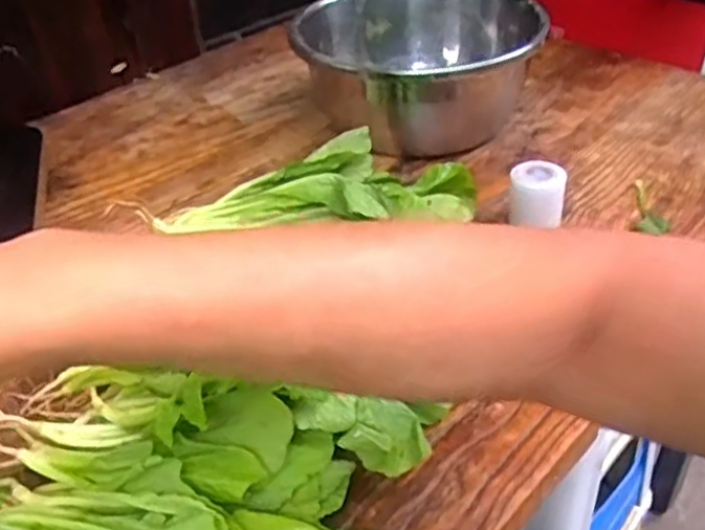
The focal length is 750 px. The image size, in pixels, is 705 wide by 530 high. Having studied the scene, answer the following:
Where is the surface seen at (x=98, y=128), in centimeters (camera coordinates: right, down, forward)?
(-29.5, -15.9, 88.5)

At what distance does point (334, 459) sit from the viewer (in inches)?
17.35

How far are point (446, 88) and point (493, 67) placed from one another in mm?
50

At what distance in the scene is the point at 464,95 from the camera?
0.74 metres

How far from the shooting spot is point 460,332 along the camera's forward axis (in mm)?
280

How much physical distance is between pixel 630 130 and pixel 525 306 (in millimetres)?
654

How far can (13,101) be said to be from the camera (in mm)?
948

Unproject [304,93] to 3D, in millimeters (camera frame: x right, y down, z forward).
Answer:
(-58, -207, 913)

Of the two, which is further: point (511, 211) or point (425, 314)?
point (511, 211)

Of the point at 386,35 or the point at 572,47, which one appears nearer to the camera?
the point at 386,35

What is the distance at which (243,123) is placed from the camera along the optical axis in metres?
0.88

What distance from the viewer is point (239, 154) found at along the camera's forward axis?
806 millimetres

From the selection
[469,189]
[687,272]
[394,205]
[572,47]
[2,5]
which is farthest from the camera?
[572,47]

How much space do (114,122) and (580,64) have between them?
60.4cm

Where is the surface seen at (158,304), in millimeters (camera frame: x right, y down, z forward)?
(-65, 13, 251)

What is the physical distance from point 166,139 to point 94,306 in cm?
64.3

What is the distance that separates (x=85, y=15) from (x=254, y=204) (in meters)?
0.50

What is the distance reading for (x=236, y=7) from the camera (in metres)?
1.27

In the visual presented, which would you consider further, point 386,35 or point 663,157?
point 386,35

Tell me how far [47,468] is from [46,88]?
0.63m

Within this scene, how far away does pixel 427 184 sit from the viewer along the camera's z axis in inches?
22.89

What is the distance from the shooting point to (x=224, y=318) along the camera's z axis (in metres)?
0.26

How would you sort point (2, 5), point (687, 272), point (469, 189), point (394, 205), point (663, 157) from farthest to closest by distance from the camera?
point (2, 5) → point (663, 157) → point (469, 189) → point (394, 205) → point (687, 272)
